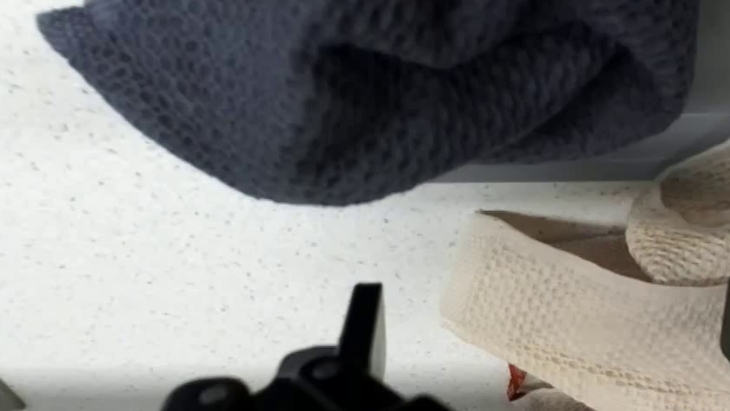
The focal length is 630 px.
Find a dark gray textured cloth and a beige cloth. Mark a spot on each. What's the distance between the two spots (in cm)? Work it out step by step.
Dark gray textured cloth: pixel (339, 61), depth ≈ 12.7 cm
Beige cloth: pixel (589, 302), depth ≈ 26.9 cm
Gap across the image ≈ 10.6 cm
Depth gap = 26.9 - 12.7 = 14.2 cm
Total distance = √(gap across the image² + depth gap²) = √(10.6² + 14.2²) = 17.7 cm
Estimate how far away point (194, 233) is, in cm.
31.6
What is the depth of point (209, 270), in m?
0.335
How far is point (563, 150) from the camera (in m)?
0.180
